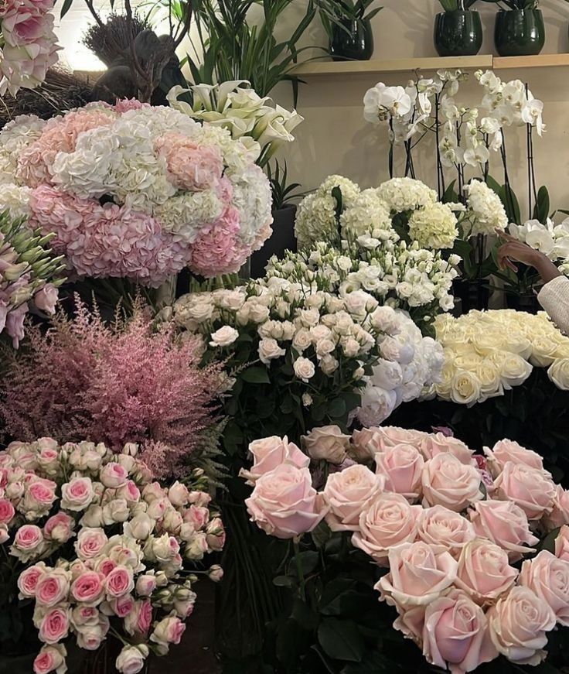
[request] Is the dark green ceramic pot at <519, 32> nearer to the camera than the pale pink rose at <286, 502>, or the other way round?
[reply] the pale pink rose
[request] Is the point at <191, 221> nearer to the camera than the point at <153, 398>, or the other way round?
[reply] the point at <153, 398>
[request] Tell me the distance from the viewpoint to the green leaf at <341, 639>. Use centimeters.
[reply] 112.5 cm
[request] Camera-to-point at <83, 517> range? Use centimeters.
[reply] 118.2 cm
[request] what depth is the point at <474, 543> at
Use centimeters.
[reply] 111.8 cm
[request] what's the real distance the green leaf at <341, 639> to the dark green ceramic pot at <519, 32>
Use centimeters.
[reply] 230.6 cm
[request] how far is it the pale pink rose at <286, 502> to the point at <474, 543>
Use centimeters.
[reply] 19.5 cm
